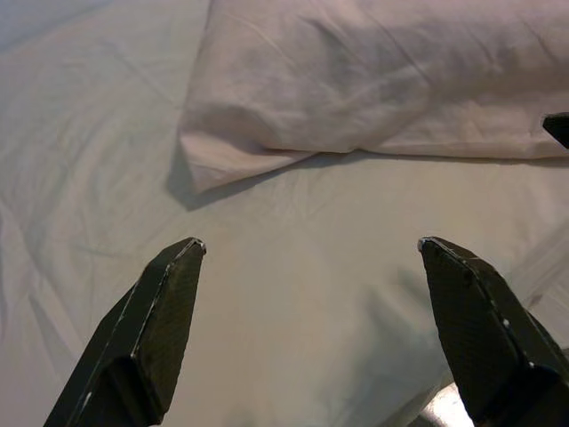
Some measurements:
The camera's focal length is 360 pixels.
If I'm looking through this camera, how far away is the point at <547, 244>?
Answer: 31.4 cm.
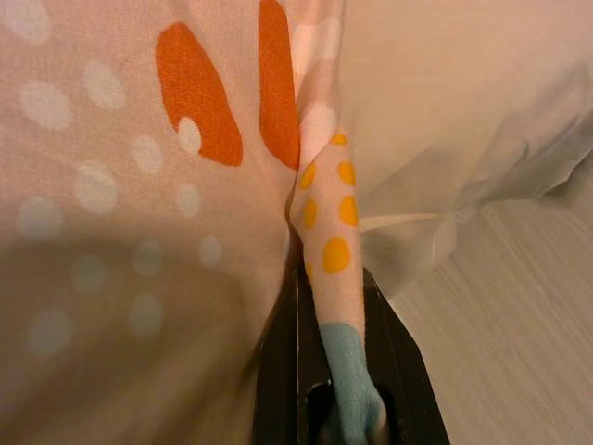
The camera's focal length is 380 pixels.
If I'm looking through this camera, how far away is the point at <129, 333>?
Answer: 6.8 cm.
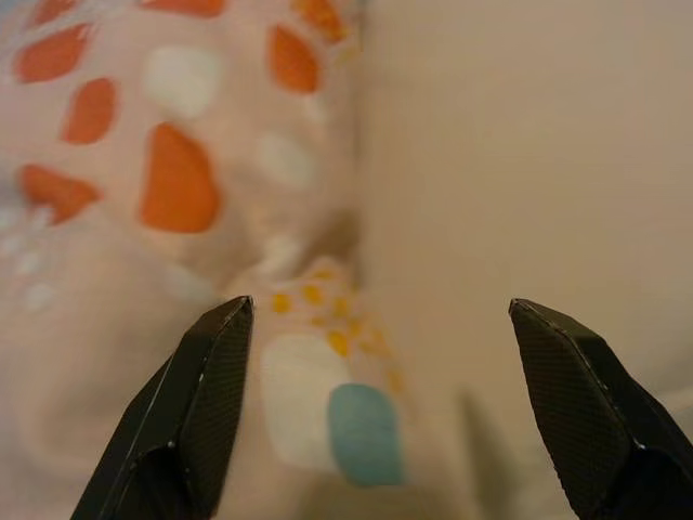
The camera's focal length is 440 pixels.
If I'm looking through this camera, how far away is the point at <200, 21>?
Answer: 17.8 cm.
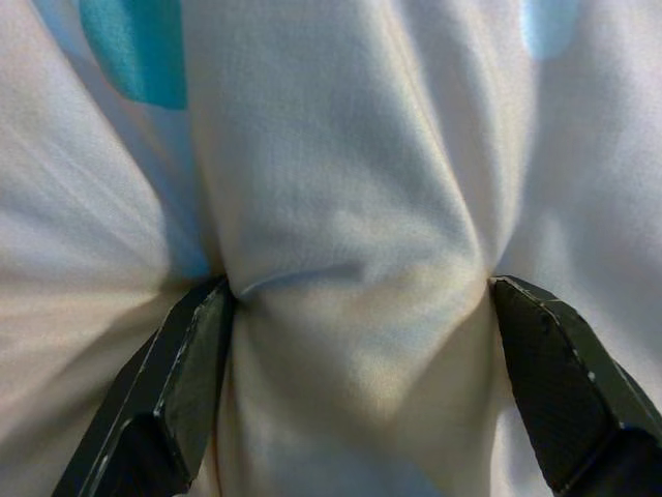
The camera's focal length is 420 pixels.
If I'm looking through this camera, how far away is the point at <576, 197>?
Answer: 9.5 cm.
